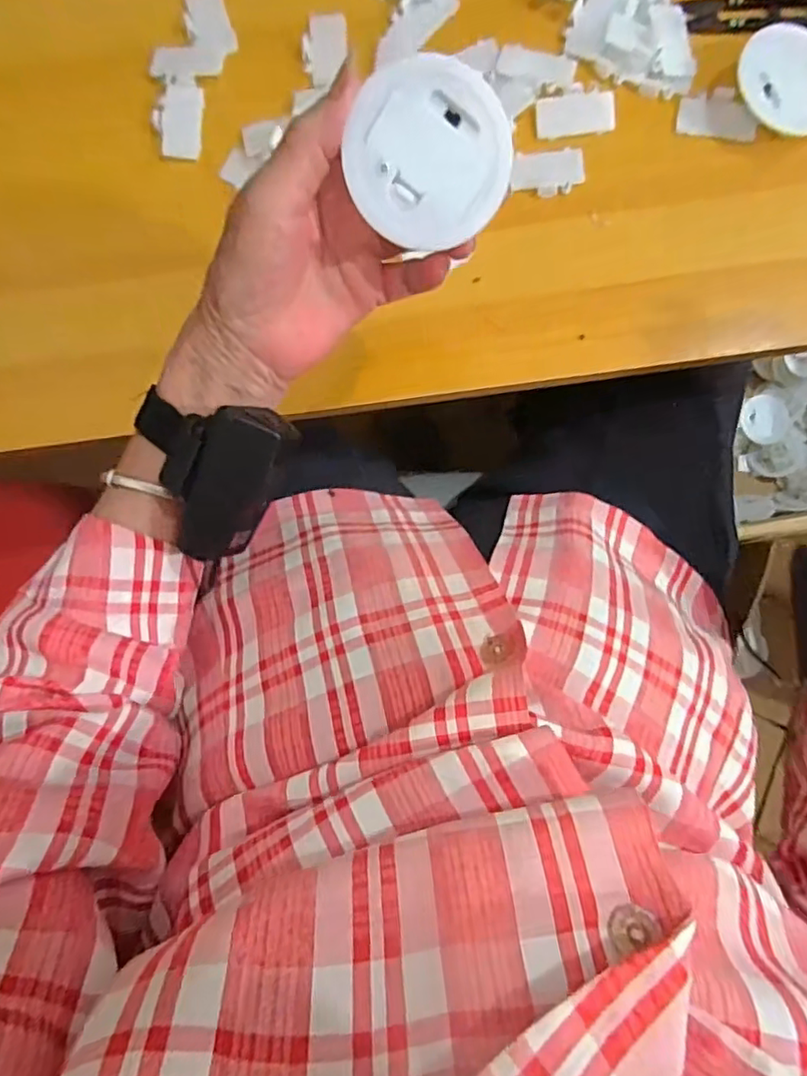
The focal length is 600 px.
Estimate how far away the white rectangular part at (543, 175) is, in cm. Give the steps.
Edges: (511, 178), (585, 170)
True span ≈ 4.6 cm
Span in the image = sqrt((585 - 511)^2 + (178 - 170)^2) = 74 px
Distance = focal length * true span / span in the image = 600 * 4.6 / 74 = 37.3 cm
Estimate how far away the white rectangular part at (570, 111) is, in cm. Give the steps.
Edges: (534, 119), (615, 108)
True span ≈ 5.1 cm
Span in the image = sqrt((615 - 534)^2 + (119 - 108)^2) = 82 px
Distance = focal length * true span / span in the image = 600 * 5.1 / 82 = 37.3 cm
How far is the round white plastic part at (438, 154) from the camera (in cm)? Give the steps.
Edges: (424, 52), (424, 257)
True span ≈ 8.2 cm
Span in the image = 257 - 52 = 205 px
Distance = focal length * true span / span in the image = 600 * 8.2 / 205 = 24.0 cm
